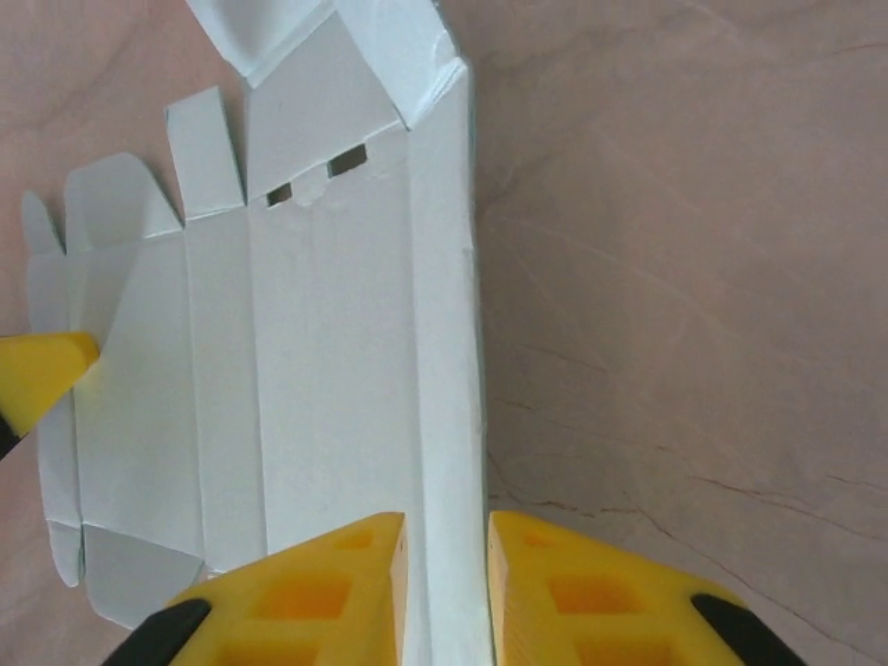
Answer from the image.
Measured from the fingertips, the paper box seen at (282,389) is 11.2 cm away.
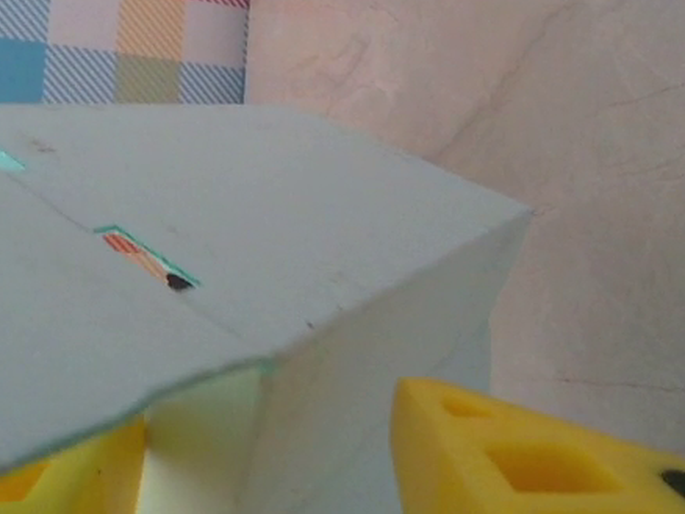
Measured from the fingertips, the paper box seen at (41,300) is 3.7 cm away.
